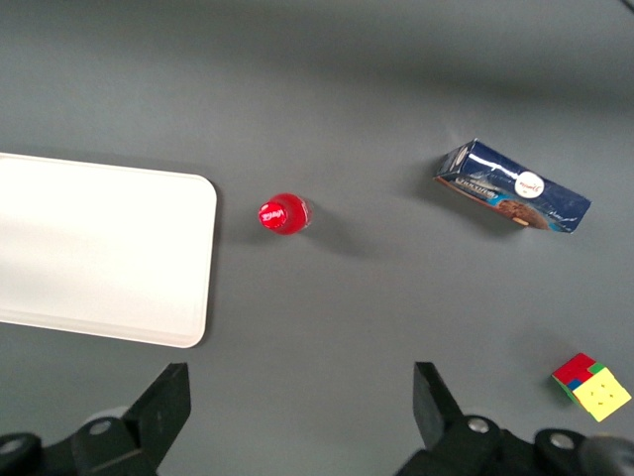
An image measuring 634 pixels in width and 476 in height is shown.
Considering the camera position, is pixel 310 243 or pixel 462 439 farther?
pixel 310 243

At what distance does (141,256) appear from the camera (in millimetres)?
597

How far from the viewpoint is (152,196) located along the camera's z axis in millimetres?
589

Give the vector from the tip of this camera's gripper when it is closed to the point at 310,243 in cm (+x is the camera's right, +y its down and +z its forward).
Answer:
(-0.7, -4.6, 42.7)

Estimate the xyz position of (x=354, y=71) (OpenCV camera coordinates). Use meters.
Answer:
(0.048, -0.245, 0.559)

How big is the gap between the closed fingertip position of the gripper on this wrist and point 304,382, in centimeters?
47.6

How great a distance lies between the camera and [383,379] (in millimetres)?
591

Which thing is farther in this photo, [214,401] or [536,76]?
[214,401]

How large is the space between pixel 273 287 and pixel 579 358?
1.542ft

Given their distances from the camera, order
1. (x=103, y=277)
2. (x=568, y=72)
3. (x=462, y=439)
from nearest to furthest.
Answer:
(x=462, y=439) < (x=568, y=72) < (x=103, y=277)

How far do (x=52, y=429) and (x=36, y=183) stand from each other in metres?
0.406

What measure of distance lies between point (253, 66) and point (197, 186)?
0.198 metres

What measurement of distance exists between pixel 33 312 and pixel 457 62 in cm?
76.7

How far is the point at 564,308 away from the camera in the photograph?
567mm

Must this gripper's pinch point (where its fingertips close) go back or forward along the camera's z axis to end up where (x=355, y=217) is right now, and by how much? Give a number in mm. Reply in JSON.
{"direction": "forward", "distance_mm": 420}

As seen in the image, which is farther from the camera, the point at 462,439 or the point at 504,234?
the point at 504,234

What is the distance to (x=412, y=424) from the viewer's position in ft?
1.946

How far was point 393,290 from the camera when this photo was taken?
580 mm

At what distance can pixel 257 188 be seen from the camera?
58.1 centimetres

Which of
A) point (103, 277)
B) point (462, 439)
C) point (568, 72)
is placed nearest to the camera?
point (462, 439)

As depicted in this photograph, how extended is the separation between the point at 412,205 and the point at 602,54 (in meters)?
0.341

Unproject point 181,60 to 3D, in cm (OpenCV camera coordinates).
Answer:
(-21.1, -26.8, 57.2)

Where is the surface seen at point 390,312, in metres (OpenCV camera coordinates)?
(0.105, 0.114, 0.583)

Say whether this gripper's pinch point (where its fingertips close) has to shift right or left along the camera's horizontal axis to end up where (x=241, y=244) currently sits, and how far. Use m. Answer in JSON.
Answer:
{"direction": "left", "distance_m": 0.114}

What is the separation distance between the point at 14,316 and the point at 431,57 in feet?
2.526

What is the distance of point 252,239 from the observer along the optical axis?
58.7cm

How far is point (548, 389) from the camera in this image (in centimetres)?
57.7
